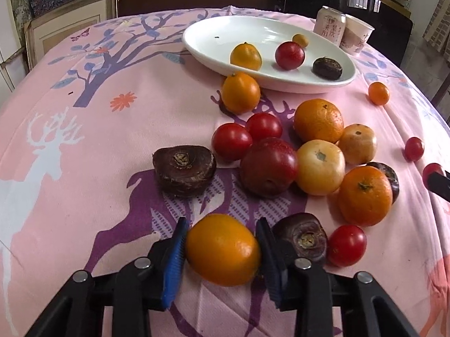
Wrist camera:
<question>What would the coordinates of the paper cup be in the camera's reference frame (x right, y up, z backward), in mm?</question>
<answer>(284, 294, -300)</answer>
